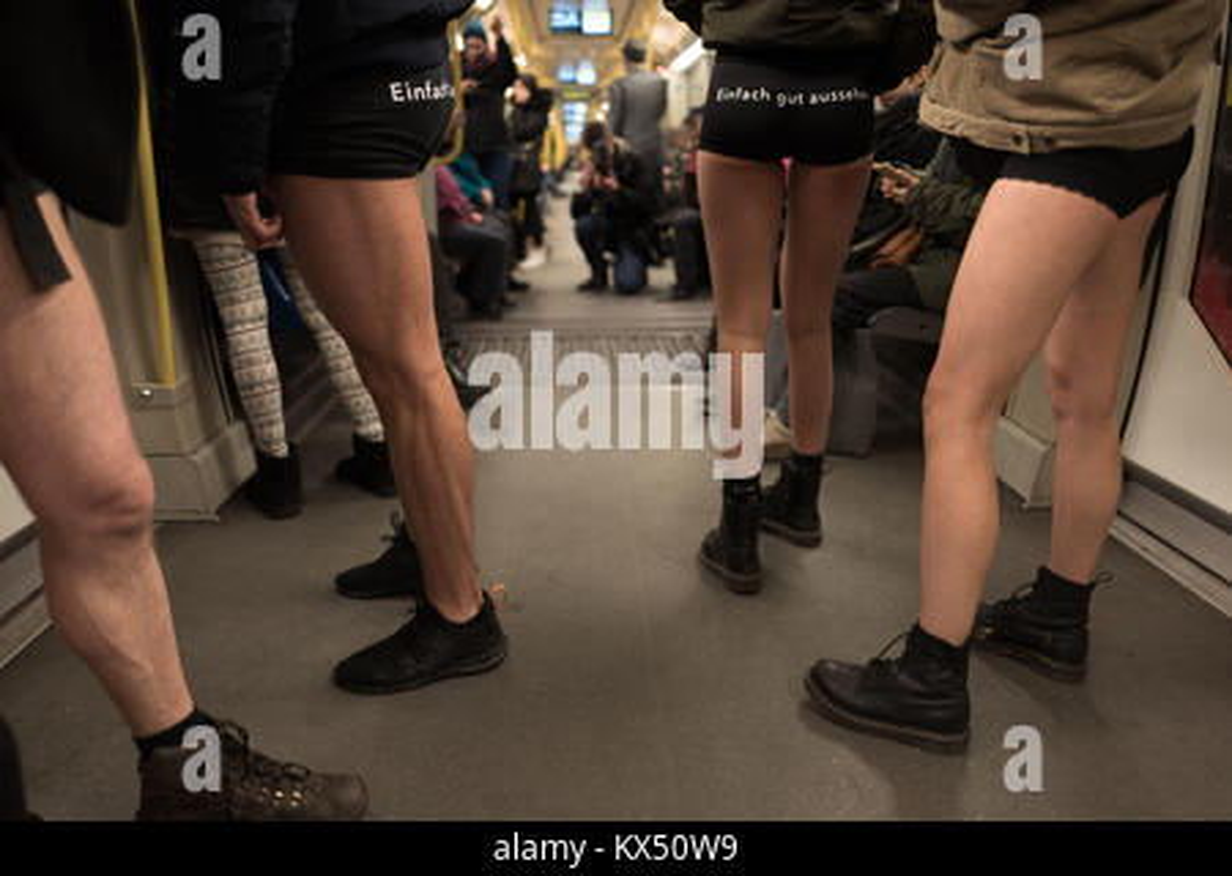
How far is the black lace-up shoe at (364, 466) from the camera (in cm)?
242.3
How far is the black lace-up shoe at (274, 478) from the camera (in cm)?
228.5
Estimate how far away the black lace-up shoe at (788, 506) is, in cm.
211.3
